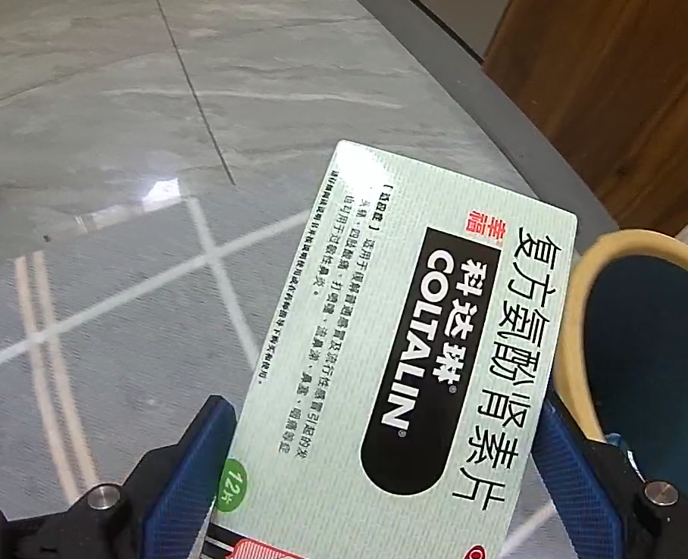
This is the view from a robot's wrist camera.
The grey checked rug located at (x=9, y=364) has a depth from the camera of 0.230 metres.
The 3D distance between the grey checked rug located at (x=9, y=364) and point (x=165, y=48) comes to 0.739 metres.
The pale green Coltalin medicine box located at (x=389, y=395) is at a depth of 0.107 metres.
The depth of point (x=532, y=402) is 0.104 metres.
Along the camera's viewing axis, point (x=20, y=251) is 0.515 metres out.
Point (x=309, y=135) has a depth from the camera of 0.696 metres.
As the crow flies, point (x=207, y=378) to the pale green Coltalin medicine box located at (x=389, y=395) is 0.173 metres.
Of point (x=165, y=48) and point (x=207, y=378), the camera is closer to point (x=207, y=378).
